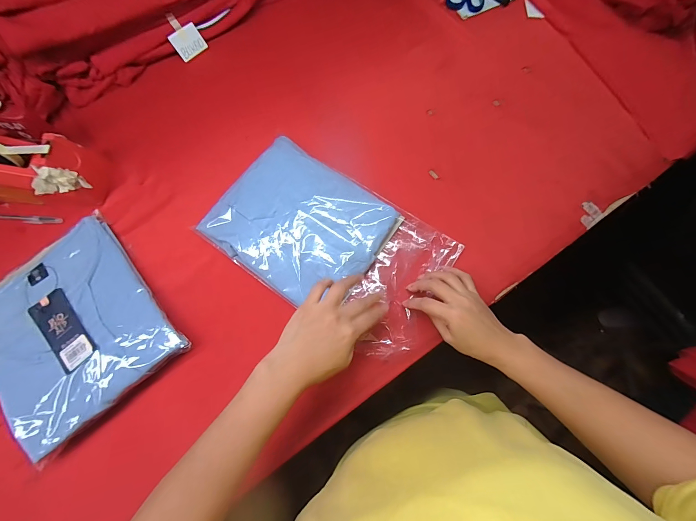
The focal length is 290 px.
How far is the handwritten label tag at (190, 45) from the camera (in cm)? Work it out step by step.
Edge pixels: (178, 29), (196, 56)
Real size ≈ 6.1 cm
Size in the image = √((196 − 178)² + (56 − 29)²) = 32 px
Depth = focal length × real size ÷ size in the image = 290 × 6.1 ÷ 32 = 55.3 cm
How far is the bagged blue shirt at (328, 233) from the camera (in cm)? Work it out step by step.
Edge pixels: (205, 214), (415, 341)
Real size ≈ 36.7 cm
Size in the image = √((415 − 205)² + (341 − 214)²) = 245 px
Depth = focal length × real size ÷ size in the image = 290 × 36.7 ÷ 245 = 43.4 cm
